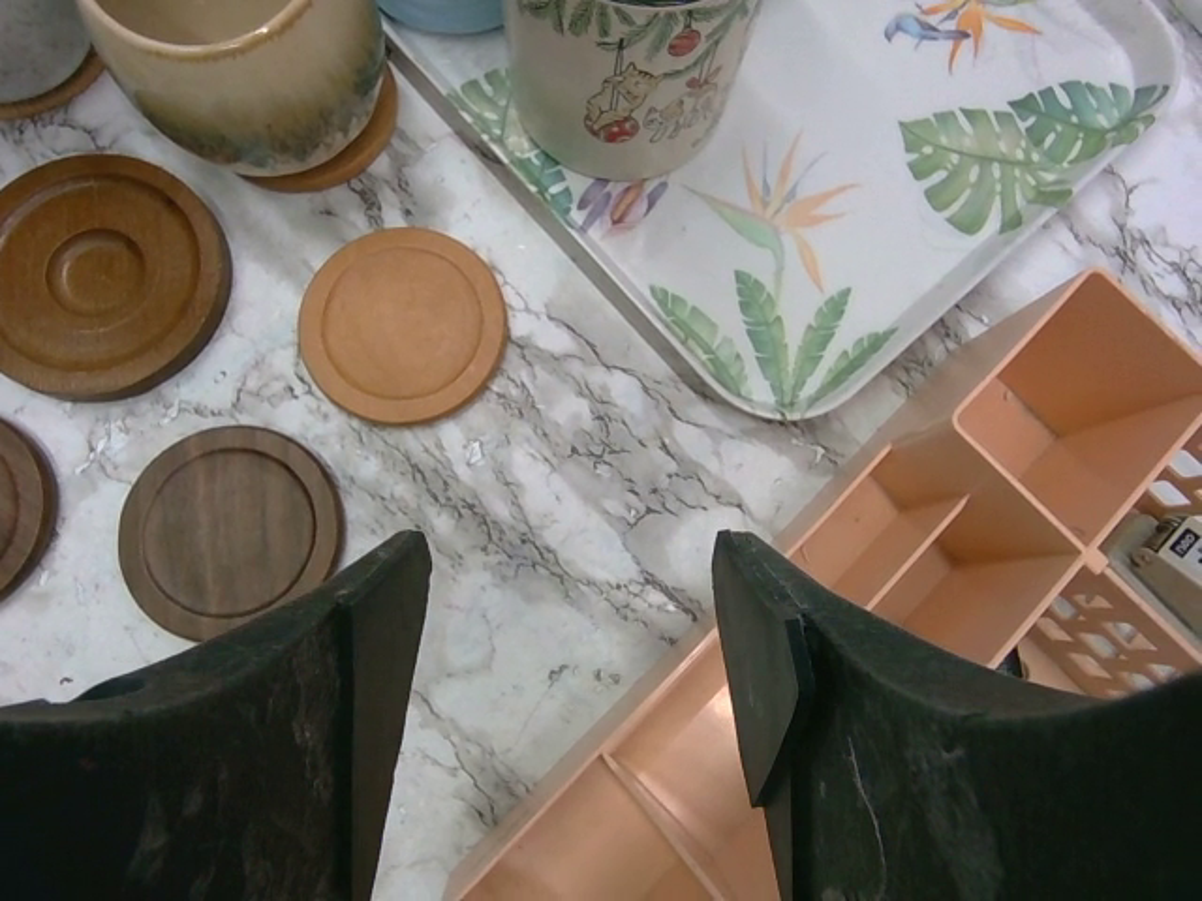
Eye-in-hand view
The coaster at pixel [402, 310] is approximately 9 centimeters in width.
The real-world distance between the leaf-patterned tray at pixel [898, 139] and the coaster at pixel [402, 310] is approximately 25 centimeters.
